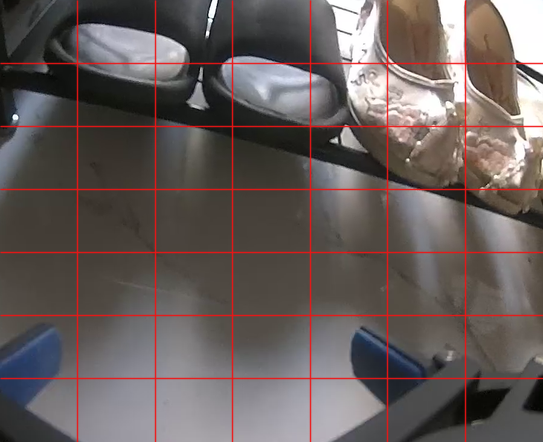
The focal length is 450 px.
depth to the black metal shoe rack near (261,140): 28.8 cm.
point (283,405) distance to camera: 24.4 cm.
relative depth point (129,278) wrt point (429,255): -8.7 cm.
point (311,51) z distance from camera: 29.6 cm.
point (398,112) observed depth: 29.2 cm.
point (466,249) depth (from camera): 36.5 cm.
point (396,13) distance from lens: 34.6 cm.
